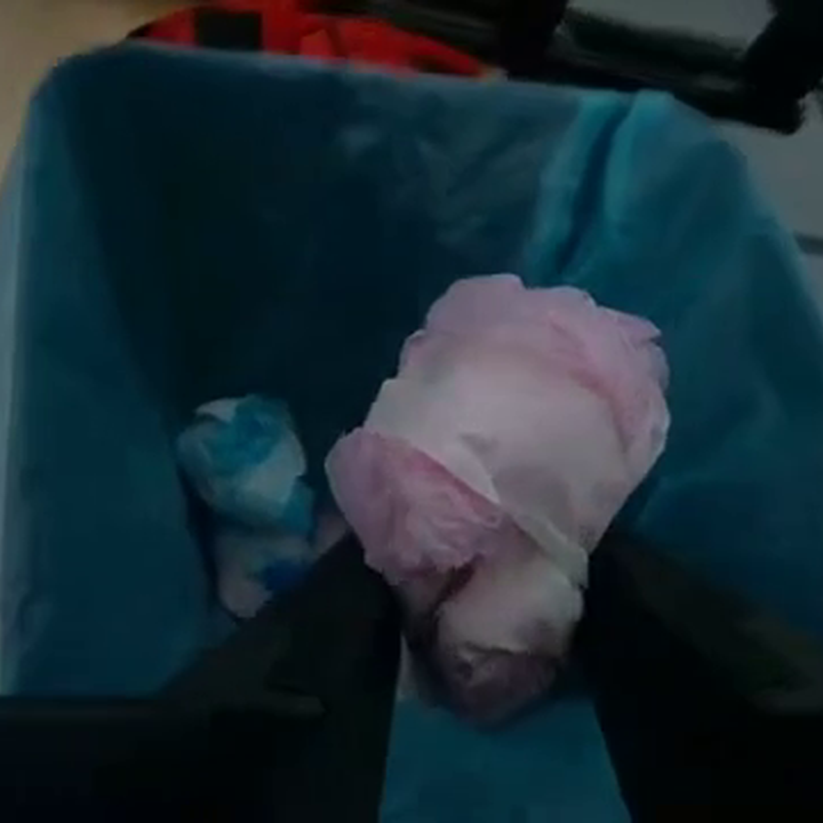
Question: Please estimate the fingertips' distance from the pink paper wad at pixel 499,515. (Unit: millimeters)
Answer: Roughly 22 mm.

